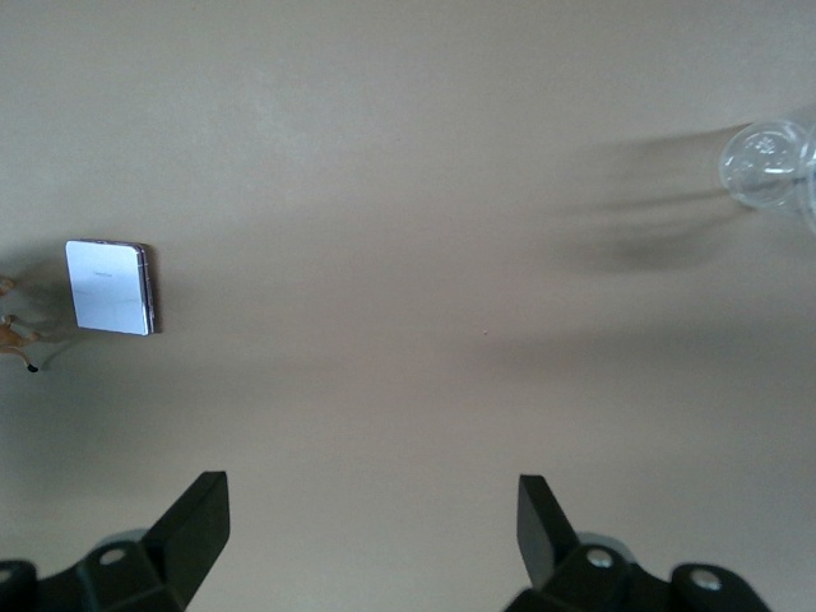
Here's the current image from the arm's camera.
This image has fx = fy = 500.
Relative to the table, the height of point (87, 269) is 0.6 inches.
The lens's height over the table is 16.4 inches.
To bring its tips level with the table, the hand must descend 11.0 inches.
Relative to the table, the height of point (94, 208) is 0.0 inches.
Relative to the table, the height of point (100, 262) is 0.6 inches.
